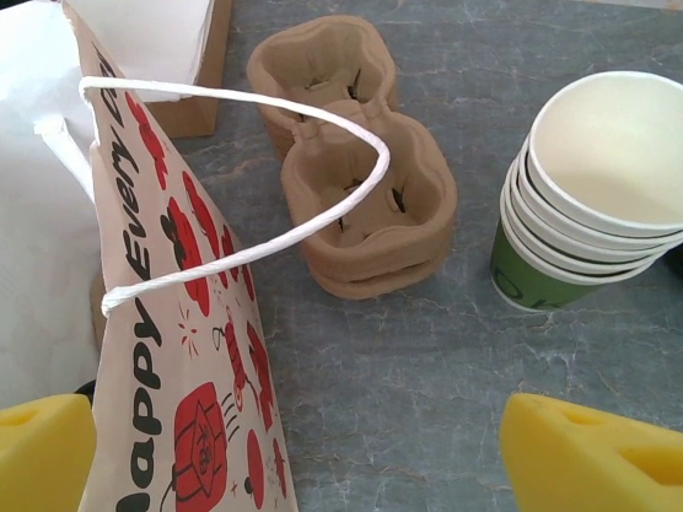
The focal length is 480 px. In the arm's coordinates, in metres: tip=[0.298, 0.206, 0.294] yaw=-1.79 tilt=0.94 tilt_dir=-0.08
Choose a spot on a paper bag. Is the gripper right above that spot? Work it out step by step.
Paper bag: at (189, 459)
Where the gripper would land: (367, 460)
Error right in the image ≈ -0.050 m
Error up in the image ≈ -0.005 m
Image right, in the arm's axes = (cos(yaw), sin(yaw)) = (cos(-1.79), sin(-1.79)) = (-0.217, -0.976)
Image up, in the arm's axes = (-sin(yaw), cos(yaw)) = (0.976, -0.217)
Move = error right · image right + error up · image up = -0.050 · (-0.217, -0.976) + (-0.005) · (0.976, -0.217) = (0.006, 0.050) m
Target = tip + move = (0.298, 0.206) + (0.006, 0.050) = (0.304, 0.256) m
Length of the move = √(0.006² + 0.050²) = 0.050 m
Lined up (within 0.02 m)? 0.050 ≥ 0.02, so no
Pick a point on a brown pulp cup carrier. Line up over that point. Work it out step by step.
Brown pulp cup carrier: at (327, 60)
Where the gripper would land: (367, 460)
Error right in the image ≈ -0.010 m
Error up in the image ≈ 0.299 m
Image right, in the arm's axes = (cos(yaw), sin(yaw)) = (cos(-1.79), sin(-1.79)) = (-0.217, -0.976)
Image up, in the arm's axes = (-sin(yaw), cos(yaw)) = (0.976, -0.217)
Move = error right · image right + error up · image up = -0.010 · (-0.217, -0.976) + 0.299 · (0.976, -0.217) = (0.294, -0.055) m
Target = tip + move = (0.298, 0.206) + (0.294, -0.055) = (0.592, 0.151) m
Length of the move = √(0.294² + (-0.055)²) = 0.299 m
Already lined up (within 0.02 m)? 0.299 ≥ 0.02, so no
